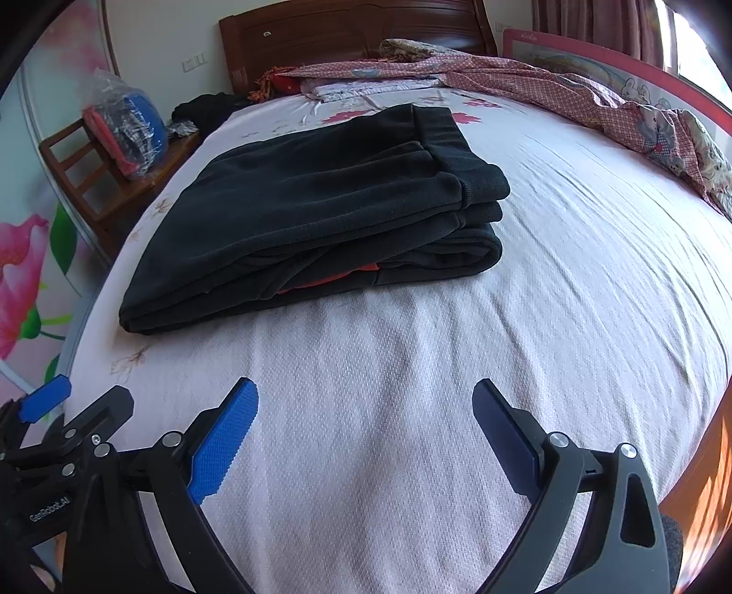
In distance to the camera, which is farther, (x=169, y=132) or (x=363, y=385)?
(x=169, y=132)

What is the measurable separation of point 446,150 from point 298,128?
450mm

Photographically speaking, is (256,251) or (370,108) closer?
(256,251)

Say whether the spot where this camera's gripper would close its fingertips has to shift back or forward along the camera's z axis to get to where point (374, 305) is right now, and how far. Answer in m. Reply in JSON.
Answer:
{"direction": "forward", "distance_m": 0.044}

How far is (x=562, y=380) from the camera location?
12.7 cm

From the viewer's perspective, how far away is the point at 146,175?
2.379 ft

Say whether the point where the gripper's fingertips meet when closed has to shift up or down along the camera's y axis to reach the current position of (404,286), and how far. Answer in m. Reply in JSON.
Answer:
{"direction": "up", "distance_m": 0.050}

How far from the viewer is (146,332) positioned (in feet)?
0.582

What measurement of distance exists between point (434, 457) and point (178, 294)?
6.77 inches

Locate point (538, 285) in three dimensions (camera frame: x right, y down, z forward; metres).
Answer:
(0.118, -0.014, 0.168)

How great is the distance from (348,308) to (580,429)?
156 mm

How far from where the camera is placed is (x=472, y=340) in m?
0.151

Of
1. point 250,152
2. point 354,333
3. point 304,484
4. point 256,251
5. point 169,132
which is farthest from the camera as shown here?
point 169,132

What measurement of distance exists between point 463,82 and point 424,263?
92.6 centimetres

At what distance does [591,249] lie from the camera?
0.600 feet

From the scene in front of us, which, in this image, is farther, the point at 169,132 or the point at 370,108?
the point at 169,132

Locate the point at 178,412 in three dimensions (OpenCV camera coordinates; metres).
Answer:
(-0.116, 0.065, 0.138)

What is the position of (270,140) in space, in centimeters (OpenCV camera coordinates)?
(-10.6, -18.4, 26.2)

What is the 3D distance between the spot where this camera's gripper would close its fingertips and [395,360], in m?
0.026

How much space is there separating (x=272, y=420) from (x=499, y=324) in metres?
0.139

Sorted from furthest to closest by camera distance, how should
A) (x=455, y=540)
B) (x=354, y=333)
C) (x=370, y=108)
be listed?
(x=370, y=108) > (x=354, y=333) > (x=455, y=540)

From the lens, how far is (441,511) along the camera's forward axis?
0.330 ft

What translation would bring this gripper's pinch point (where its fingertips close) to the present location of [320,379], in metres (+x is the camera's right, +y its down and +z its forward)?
(-0.026, 0.002, 0.018)

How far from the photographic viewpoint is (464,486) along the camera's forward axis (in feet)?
0.348

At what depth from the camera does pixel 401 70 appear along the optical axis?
793mm

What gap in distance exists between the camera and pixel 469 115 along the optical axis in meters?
0.450

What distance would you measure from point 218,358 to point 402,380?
115 millimetres
